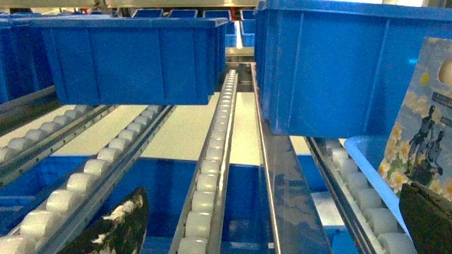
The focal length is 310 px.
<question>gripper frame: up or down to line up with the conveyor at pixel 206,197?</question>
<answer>down</answer>
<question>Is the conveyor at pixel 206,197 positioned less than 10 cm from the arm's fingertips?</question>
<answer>no</answer>
